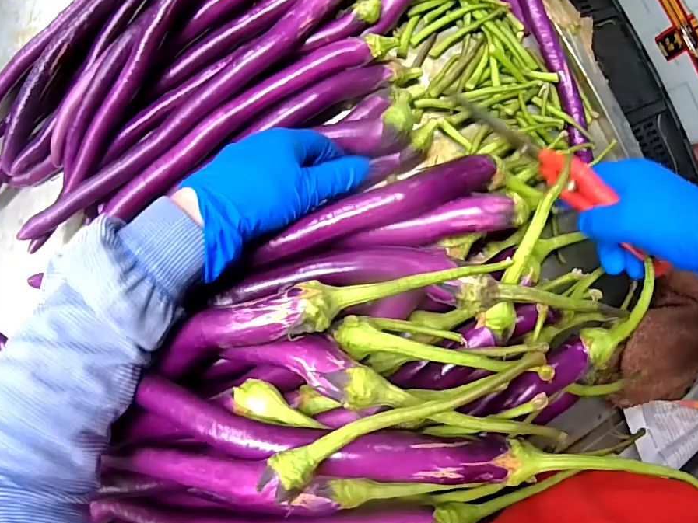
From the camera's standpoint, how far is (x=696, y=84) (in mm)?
745

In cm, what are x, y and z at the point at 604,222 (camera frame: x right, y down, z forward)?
(16.1, -2.7, 27.2)

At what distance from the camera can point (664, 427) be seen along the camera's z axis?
0.37 metres

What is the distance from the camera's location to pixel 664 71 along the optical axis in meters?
0.81

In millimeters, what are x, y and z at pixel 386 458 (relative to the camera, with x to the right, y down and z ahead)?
(16, 92, 209)

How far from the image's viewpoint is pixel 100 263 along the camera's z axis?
0.707ft

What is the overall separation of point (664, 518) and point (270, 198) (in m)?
0.29

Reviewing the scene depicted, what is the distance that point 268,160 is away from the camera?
0.27 metres

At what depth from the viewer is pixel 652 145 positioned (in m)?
0.75

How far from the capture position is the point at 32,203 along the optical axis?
409 mm

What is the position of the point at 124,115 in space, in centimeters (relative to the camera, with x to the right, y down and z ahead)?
(-19.6, -12.7, 36.9)

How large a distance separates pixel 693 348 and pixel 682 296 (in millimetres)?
53

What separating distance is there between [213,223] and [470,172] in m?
0.17

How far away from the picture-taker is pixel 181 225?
0.24 m

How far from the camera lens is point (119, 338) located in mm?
218
